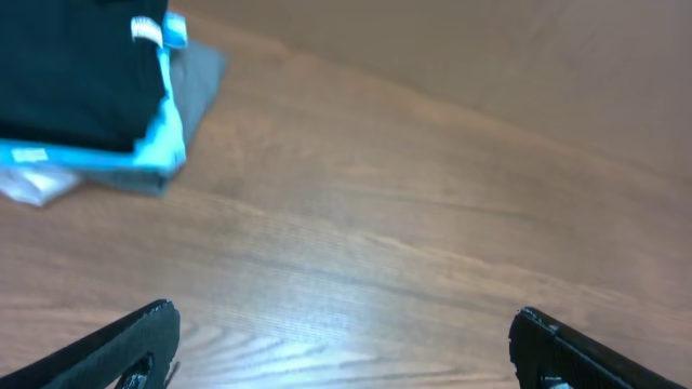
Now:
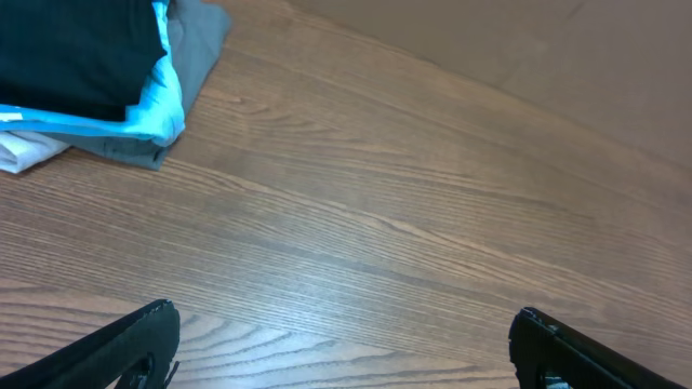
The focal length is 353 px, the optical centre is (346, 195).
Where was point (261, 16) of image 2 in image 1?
[254, 55]
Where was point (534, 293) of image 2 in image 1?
[516, 300]
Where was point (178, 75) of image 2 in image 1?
[180, 112]
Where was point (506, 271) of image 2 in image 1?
[488, 280]
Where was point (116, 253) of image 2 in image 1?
[125, 272]
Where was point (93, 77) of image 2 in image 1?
[107, 120]
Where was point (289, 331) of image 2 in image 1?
[281, 339]
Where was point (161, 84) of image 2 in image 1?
[164, 121]
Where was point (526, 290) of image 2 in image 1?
[507, 297]
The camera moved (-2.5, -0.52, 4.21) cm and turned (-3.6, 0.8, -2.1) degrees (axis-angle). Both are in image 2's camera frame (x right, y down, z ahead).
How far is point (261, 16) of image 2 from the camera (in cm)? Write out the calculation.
Match in image 1: (254, 55)
Lens distortion: small
Without the rotation = (254, 55) rotated by (3.6, -0.8, 2.1) degrees = (252, 25)
Parallax in x = 252 − 261 = -9 px, too small to triangulate
Estimated depth ≈ 57.2 cm
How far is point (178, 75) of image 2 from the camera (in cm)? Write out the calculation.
Match in image 1: (180, 112)
Lens distortion: small
Without the rotation = (180, 112) rotated by (3.6, -0.8, 2.1) degrees = (175, 81)
Parallax in y = 81 − 75 = 6 px, too small to triangulate
Estimated depth ≈ 42.3 cm
